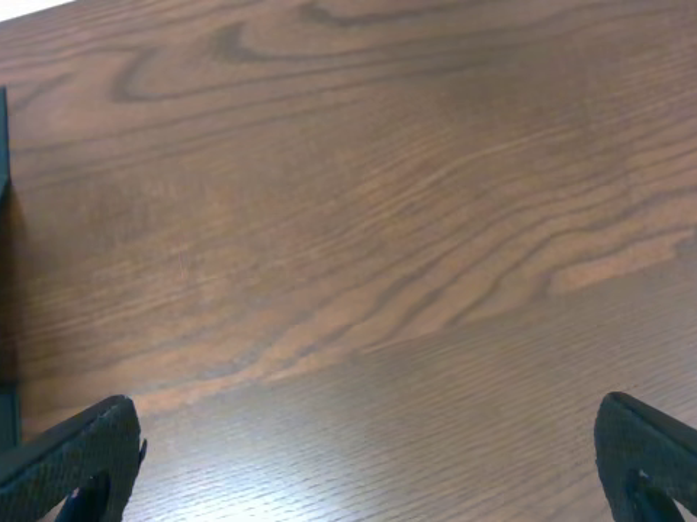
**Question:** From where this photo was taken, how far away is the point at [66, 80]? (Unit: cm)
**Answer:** Around 38.9 centimeters.

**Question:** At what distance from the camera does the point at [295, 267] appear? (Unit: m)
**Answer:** It's roughly 0.359 meters from the lens.

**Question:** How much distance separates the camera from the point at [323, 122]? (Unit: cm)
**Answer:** Looks like 37.2 centimeters.

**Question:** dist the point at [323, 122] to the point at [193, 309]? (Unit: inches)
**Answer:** About 6.9 inches apart.

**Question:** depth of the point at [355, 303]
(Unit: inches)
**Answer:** Looks like 13.9 inches.

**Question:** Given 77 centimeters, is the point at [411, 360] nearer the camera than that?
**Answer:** Yep.

